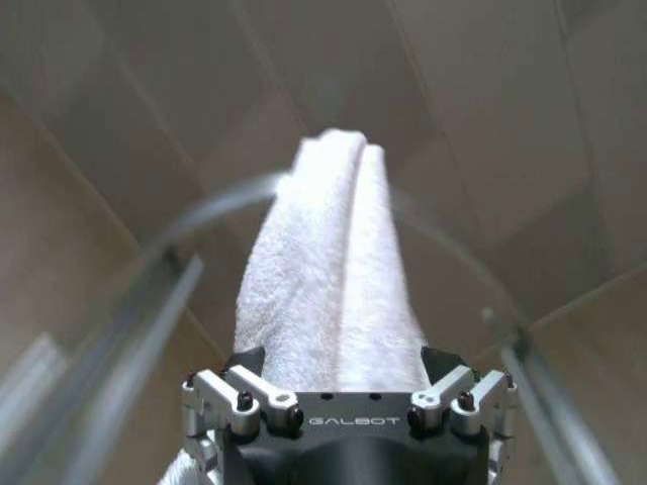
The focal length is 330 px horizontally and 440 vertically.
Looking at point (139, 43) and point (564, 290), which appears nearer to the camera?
point (139, 43)

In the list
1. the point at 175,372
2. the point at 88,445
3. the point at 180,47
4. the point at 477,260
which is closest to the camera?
the point at 88,445

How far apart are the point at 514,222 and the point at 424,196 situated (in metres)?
0.268

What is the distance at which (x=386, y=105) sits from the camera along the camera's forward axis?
831mm

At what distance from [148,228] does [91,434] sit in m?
0.756

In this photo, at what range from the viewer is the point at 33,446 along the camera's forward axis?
0.312 m

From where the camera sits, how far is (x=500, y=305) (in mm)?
596

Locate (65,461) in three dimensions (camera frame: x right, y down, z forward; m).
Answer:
(-0.235, 0.147, 0.297)

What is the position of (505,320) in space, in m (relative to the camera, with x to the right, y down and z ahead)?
(0.332, 0.105, 0.607)

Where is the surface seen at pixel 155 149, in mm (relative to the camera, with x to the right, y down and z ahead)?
(-462, -195, 894)

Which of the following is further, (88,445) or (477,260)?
(477,260)

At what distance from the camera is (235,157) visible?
893 millimetres

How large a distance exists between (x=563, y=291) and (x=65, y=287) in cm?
137.3

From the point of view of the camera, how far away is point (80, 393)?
13.83 inches

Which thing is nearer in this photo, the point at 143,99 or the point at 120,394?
the point at 120,394

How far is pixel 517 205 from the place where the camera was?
91.3 centimetres

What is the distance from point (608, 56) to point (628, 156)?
218 mm

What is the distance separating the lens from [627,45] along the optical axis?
768 mm

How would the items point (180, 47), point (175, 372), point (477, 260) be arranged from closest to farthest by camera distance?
1. point (477, 260)
2. point (180, 47)
3. point (175, 372)

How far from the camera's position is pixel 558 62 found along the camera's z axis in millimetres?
782

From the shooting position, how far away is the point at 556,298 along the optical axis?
1.014 metres

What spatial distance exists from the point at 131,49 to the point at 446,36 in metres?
0.756

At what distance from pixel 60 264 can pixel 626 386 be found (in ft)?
4.672
